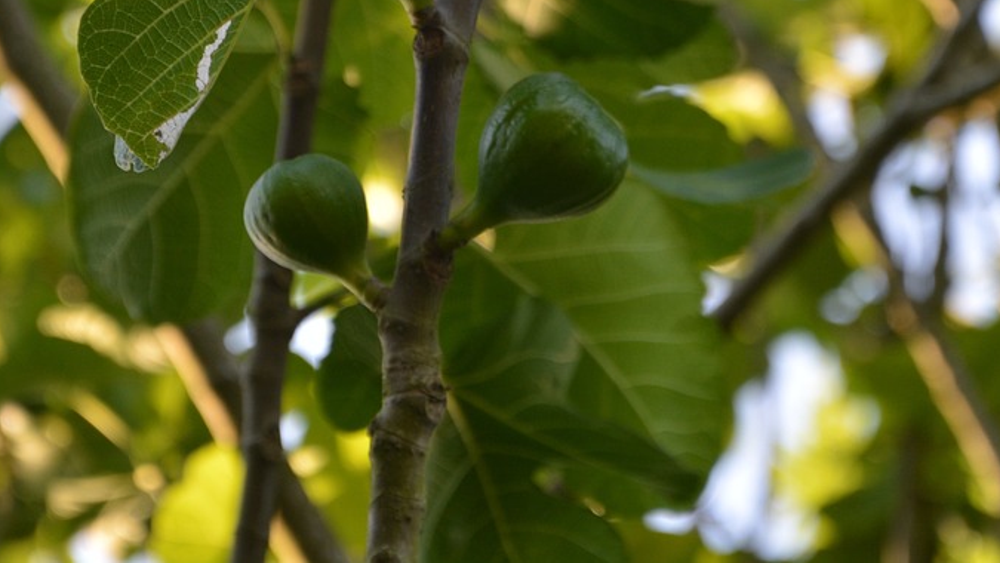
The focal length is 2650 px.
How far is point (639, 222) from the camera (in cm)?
91.2
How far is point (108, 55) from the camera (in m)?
0.64
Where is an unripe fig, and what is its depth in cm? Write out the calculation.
Location: (544, 156)
Edges: (455, 236), (600, 105)
Apparent size = √((600 − 455)² + (236 − 105)²) = 195 px
True size ≈ 4.5 cm
Distance = focal length × true size / apparent size = 2650 × 4.5 / 195 = 61.2 cm
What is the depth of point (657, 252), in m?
0.91
